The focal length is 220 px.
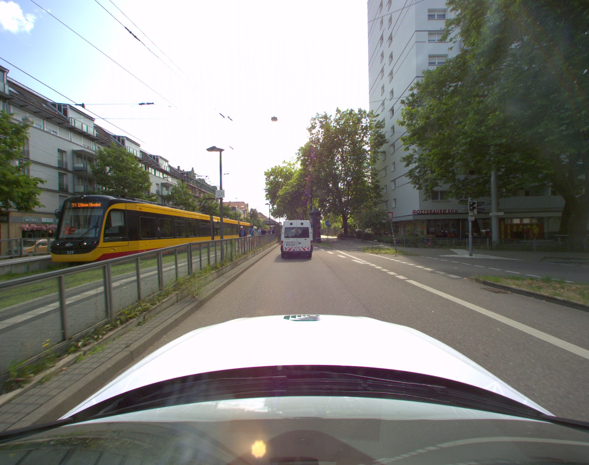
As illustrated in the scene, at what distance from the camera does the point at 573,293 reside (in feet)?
16.2

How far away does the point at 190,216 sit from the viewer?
1796cm

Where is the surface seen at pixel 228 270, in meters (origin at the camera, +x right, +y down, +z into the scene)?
(-2.60, 1.44, 8.14)

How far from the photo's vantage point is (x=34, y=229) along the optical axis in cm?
2390

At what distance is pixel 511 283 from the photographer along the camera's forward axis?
5.86 metres

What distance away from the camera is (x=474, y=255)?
44.5ft

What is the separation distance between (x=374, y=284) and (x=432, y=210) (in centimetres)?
2288

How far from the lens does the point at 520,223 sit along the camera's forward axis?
2722 cm

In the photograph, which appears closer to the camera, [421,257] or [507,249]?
[421,257]

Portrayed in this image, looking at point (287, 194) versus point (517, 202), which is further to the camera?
point (287, 194)

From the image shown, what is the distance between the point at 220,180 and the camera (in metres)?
8.56

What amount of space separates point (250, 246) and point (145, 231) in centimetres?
613

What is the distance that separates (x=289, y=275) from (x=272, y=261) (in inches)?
162

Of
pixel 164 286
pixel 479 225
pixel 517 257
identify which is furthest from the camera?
pixel 479 225

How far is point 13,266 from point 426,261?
59.5 ft

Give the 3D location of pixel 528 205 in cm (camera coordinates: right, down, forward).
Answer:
(2776, -303, 2664)

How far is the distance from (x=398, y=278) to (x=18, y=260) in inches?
636

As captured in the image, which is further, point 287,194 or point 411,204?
point 287,194

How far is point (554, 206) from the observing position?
87.5 ft

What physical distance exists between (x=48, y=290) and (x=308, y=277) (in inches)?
298

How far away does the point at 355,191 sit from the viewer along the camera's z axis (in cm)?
3416

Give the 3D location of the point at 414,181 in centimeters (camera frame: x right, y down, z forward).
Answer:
(1219, -519, 2326)

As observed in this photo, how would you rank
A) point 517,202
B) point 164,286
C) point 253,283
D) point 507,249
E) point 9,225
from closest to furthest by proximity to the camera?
point 164,286 → point 253,283 → point 507,249 → point 9,225 → point 517,202
